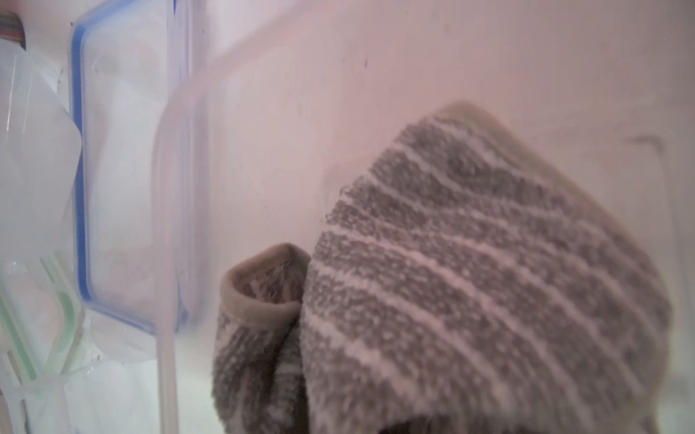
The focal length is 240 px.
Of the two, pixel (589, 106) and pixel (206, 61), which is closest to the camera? pixel (589, 106)
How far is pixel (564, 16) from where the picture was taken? 91 mm
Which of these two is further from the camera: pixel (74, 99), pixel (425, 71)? pixel (74, 99)
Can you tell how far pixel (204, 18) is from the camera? 159 mm
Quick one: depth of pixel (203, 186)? 164 mm
